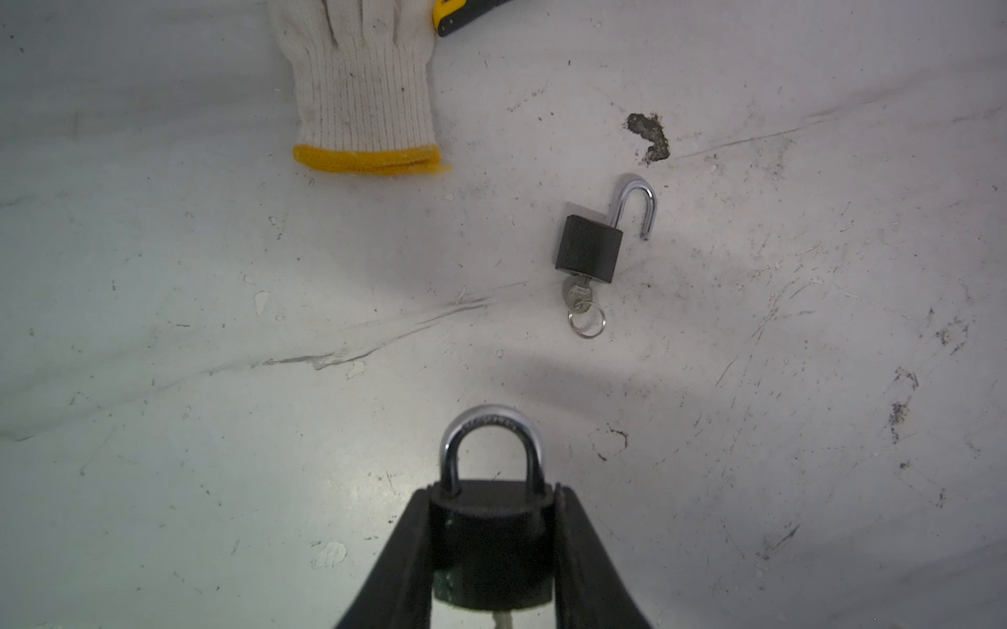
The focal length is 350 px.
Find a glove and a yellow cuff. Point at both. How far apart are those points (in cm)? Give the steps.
Glove: at (358, 46), depth ≈ 16.6 cm
Yellow cuff: at (417, 160), depth ≈ 17.6 cm
Difference across the image ≈ 5.3 cm
Depth difference = 17.6 − 16.6 = 1.0 cm
Total distance = √(difference across the image² + depth difference²) = √(5.3² + 1.0²) = 5.4 cm
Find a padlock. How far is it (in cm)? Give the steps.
Position in the image: (491, 518)
Edge pixels: (430, 508), (554, 508)
Size in the image = 554 − 430 = 124 px
Real size ≈ 2.9 cm
Depth = focal length × real size / size in the image = 350 × 2.9 / 124 = 8.2 cm
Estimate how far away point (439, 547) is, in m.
0.082
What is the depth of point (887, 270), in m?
0.237
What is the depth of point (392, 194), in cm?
18.4
